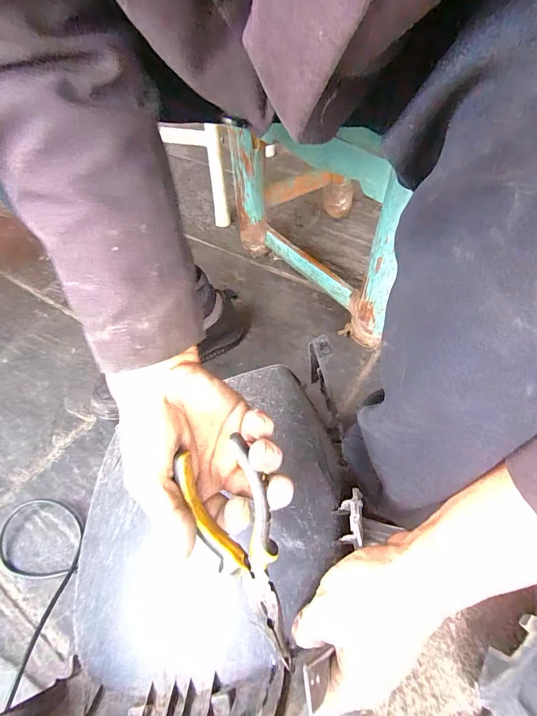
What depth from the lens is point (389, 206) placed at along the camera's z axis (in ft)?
1.391

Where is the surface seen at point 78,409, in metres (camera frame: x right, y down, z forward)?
(-0.284, 0.077, 0.530)

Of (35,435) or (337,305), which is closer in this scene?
(35,435)

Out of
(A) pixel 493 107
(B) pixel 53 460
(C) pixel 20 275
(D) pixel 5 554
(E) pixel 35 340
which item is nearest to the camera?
(A) pixel 493 107

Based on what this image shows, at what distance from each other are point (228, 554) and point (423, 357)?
17.3 centimetres

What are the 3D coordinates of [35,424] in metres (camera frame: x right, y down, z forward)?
(-0.341, 0.098, 0.519)

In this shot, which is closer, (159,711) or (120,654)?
(159,711)

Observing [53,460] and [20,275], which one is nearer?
[53,460]

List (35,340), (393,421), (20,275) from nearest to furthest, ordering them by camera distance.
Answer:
(393,421)
(35,340)
(20,275)

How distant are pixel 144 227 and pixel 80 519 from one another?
1.242ft

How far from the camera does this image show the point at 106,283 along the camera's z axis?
224 millimetres

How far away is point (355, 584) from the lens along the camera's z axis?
8.74 inches

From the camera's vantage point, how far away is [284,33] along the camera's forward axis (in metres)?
0.121

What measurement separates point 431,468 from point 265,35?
0.756 feet

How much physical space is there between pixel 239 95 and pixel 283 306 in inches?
17.11

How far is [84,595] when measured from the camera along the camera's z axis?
0.345 m

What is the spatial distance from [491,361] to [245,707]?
272mm

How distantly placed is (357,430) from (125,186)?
28.5cm

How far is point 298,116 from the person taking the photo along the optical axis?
0.153 metres

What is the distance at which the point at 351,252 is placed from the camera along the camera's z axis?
2.510 feet

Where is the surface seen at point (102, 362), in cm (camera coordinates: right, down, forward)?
(-11.3, 0.3, 24.3)

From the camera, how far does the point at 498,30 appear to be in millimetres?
97

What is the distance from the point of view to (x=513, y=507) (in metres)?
0.183
